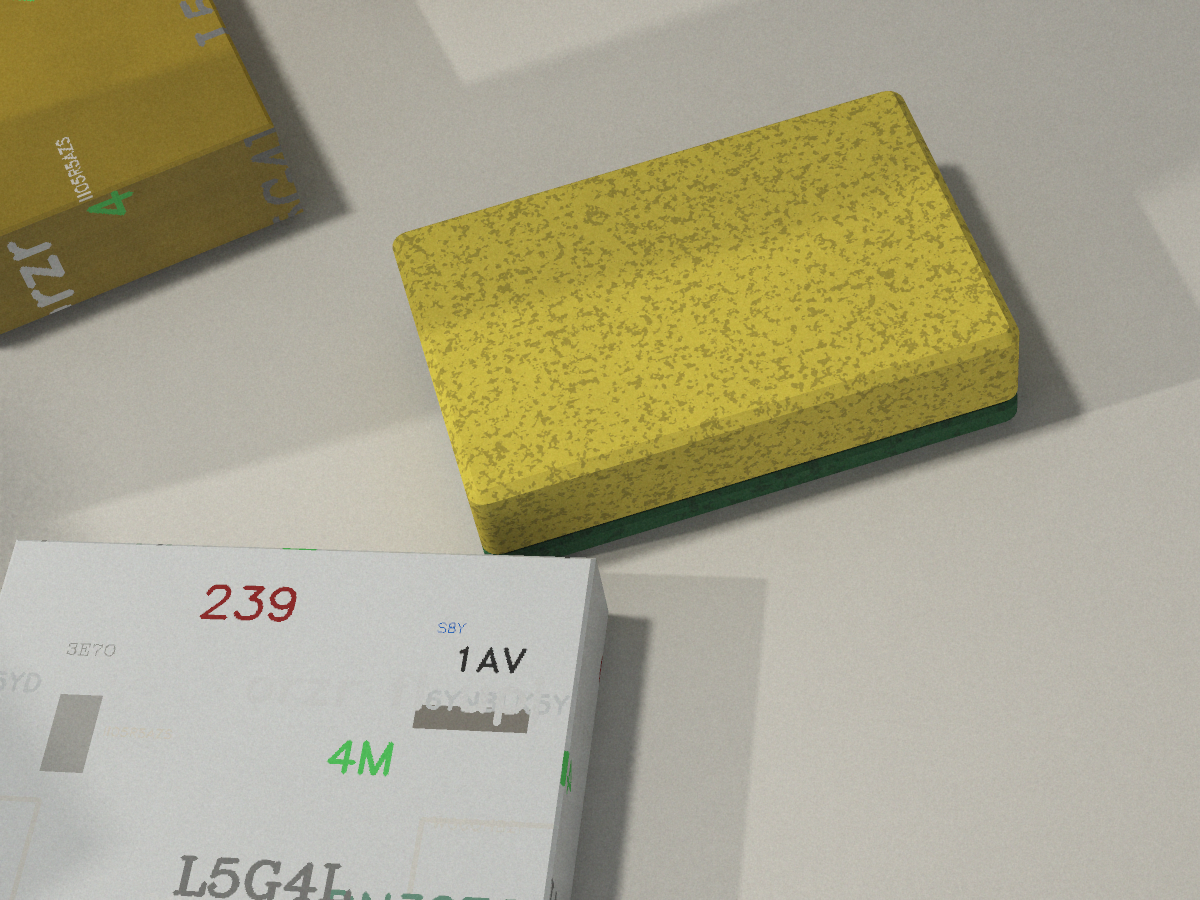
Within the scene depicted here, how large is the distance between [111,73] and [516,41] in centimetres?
9.4

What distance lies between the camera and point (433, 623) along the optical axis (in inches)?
17.24

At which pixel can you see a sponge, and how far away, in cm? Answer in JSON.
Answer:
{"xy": [707, 328], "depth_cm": 46.1}

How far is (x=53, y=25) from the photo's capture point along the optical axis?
1.732 feet

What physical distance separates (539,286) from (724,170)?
0.046 m

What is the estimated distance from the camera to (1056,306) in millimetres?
488

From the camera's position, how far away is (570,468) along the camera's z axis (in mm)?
447

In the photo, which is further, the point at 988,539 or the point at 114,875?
the point at 988,539

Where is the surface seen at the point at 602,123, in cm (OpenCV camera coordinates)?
(0.1, -7.3, 53.3)

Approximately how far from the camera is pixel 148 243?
51.3 cm

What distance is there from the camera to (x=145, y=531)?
19.05 inches

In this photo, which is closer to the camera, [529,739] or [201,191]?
[529,739]

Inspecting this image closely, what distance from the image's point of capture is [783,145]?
48.6 cm

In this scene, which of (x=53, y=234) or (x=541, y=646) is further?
(x=53, y=234)

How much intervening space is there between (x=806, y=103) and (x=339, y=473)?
5.31 inches

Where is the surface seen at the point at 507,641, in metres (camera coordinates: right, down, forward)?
(-0.017, 0.035, 0.434)

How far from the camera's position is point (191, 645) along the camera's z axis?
0.442 meters

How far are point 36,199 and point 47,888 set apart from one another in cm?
15.4
